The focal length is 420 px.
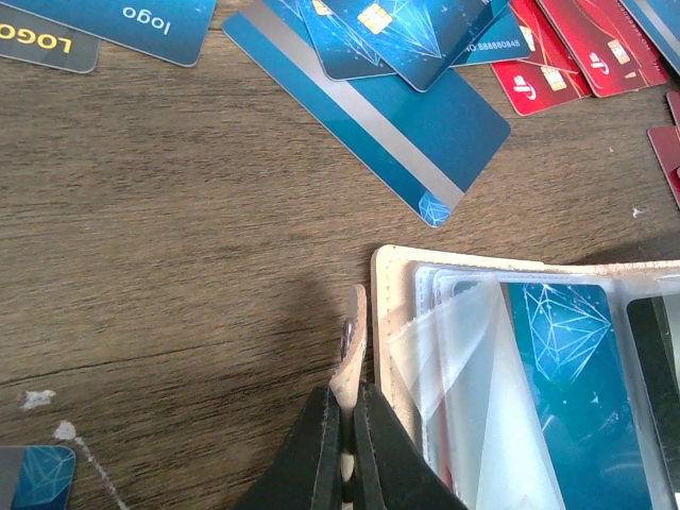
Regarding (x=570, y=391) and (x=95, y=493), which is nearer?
(x=95, y=493)

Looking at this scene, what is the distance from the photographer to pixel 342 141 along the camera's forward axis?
4.73 inches

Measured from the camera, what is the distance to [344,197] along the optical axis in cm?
11.6

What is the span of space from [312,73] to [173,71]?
39 millimetres

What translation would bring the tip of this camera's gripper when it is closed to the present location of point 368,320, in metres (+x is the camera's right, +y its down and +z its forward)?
(0.006, -0.019, 0.012)

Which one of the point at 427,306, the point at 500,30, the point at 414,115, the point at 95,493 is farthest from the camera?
the point at 500,30

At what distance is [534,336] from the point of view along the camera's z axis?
0.109 meters

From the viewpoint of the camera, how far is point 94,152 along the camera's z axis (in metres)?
0.097

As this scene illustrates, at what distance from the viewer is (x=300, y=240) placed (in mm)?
108

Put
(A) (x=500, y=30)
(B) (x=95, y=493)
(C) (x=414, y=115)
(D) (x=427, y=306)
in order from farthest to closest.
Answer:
1. (A) (x=500, y=30)
2. (C) (x=414, y=115)
3. (D) (x=427, y=306)
4. (B) (x=95, y=493)

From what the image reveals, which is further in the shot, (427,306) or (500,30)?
(500,30)

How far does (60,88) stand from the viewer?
0.098 meters

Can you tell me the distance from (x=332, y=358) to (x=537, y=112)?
0.387 feet

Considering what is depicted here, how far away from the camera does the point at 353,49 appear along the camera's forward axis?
0.129 meters

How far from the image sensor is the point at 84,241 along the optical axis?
9.1cm

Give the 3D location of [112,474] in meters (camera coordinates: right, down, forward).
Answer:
(-0.046, 0.043, 0.082)

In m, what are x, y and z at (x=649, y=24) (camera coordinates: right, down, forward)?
(0.138, -0.105, 0.186)

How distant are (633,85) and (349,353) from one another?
0.173 meters

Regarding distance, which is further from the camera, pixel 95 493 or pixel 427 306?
pixel 427 306

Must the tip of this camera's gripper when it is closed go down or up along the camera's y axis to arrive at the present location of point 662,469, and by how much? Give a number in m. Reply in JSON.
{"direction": "down", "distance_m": 0.021}

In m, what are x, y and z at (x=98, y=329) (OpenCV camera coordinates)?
(-0.052, 0.015, 0.088)

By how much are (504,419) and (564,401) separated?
20 mm

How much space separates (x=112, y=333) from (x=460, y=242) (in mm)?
94

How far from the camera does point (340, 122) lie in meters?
0.121

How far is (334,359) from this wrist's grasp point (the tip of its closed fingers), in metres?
0.013

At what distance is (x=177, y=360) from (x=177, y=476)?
0.077 ft

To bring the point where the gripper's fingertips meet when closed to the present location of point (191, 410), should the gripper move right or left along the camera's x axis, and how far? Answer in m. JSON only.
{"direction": "left", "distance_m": 0.034}
